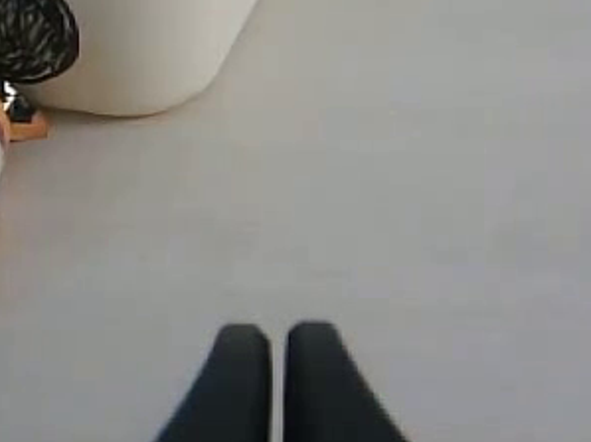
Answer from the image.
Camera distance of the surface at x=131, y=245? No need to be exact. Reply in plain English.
About 16 in from the camera.
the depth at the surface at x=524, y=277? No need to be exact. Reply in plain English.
About 15 in.
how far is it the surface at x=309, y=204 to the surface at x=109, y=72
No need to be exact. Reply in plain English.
About 4 in.
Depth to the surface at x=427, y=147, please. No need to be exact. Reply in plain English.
I'd say 18 in.
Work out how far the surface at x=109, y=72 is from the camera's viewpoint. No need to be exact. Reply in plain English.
It's 17 in away.
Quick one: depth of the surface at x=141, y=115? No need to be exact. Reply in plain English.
Approximately 18 in.
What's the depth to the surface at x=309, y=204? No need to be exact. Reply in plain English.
About 16 in from the camera.
